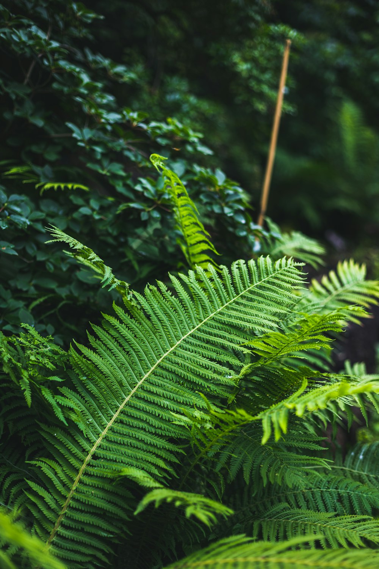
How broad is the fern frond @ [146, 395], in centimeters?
~27.4 centimeters.
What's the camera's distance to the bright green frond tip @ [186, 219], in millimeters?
~1139 millimeters.
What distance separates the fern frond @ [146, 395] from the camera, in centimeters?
~91.3 centimeters.
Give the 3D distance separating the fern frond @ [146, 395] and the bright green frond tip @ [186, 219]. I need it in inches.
~17.6 inches.
